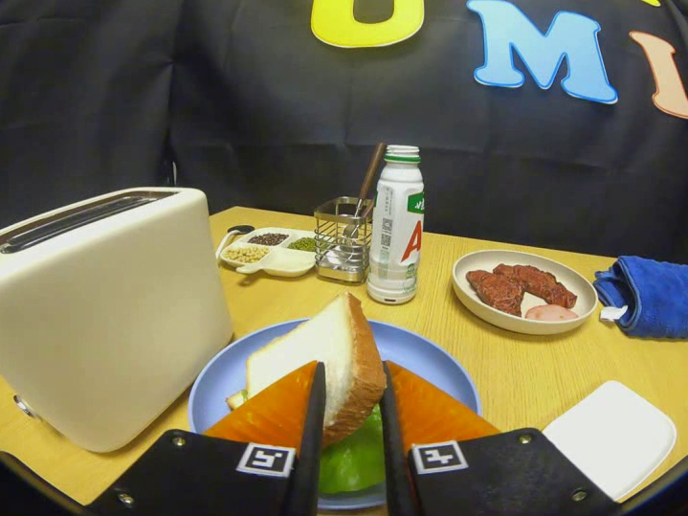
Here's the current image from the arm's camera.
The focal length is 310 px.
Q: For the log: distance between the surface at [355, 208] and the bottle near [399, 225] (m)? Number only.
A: 0.159
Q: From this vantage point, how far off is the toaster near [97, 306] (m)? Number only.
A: 0.124
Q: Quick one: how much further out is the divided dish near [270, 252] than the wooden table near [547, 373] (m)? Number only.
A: 0.228
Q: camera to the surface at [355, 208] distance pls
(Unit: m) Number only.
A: 0.474
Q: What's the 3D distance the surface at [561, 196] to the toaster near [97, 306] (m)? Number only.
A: 0.751
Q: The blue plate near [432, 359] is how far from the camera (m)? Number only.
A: 0.244
